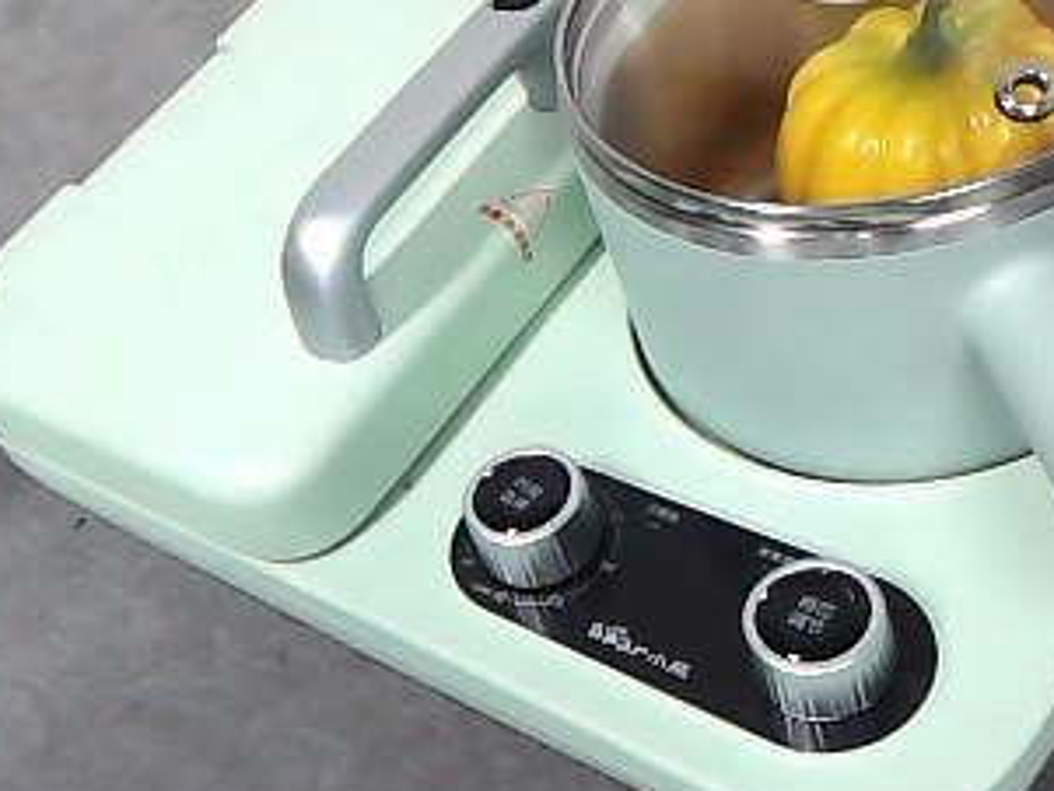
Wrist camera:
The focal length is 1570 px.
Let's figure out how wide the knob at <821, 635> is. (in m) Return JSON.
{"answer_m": 0.032}
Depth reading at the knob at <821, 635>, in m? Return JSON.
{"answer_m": 0.359}
